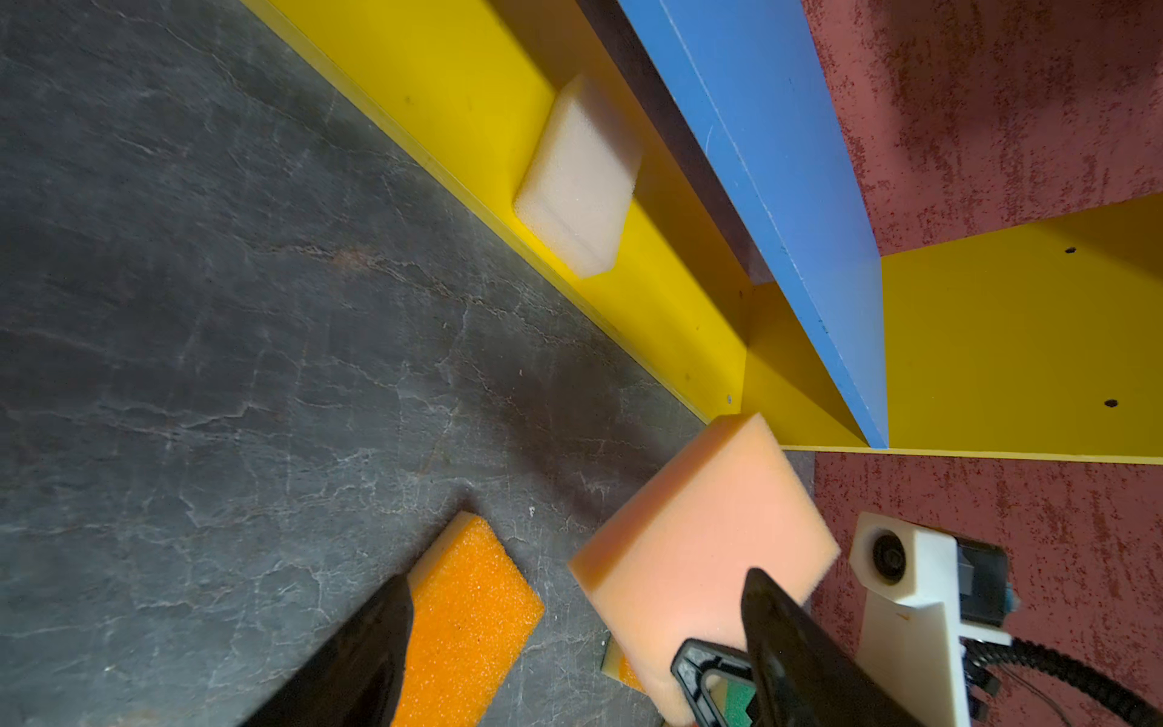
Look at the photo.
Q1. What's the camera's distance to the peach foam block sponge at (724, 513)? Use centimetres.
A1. 17.4 cm

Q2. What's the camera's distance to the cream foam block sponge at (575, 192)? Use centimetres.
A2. 25.0 cm

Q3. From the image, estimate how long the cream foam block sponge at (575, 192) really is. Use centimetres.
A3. 11.2 cm

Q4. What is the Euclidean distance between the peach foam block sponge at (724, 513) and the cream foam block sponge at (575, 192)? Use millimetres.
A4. 186 mm

